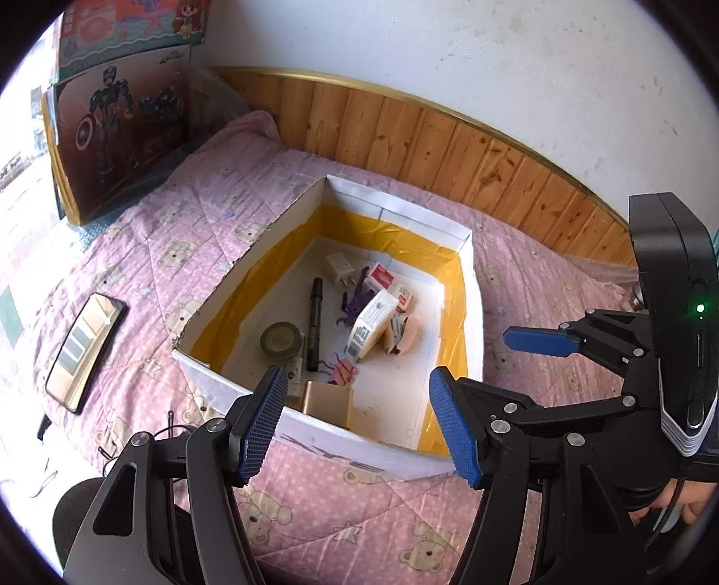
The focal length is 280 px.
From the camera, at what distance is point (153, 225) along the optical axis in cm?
38.6

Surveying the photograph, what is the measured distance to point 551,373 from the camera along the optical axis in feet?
1.224

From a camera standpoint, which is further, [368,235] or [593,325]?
[368,235]

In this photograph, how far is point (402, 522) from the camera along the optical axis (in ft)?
0.685

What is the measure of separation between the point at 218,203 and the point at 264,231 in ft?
0.980

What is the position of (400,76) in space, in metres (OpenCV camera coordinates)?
(0.104, -0.513, 0.485)

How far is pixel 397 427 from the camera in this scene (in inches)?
11.00

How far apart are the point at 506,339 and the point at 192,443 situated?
19.8cm

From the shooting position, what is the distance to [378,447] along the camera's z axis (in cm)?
15.4

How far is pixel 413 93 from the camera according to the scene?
50.8cm

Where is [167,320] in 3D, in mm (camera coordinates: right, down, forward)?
(-239, 27, 295)

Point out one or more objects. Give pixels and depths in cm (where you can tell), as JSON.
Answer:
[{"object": "big white box", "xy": [477, 324], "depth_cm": 24.9}, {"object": "dark phone", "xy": [86, 347]}, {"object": "pink blanket", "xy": [171, 252], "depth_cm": 36.0}, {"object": "tall toy box", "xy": [122, 135]}]

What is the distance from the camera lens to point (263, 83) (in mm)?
546

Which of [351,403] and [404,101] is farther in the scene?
[404,101]

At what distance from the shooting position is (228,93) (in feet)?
1.791

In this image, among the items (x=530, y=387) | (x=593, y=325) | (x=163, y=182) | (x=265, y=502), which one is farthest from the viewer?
(x=163, y=182)

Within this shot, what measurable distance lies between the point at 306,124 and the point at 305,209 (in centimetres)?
45.1

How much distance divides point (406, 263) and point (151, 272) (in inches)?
15.51
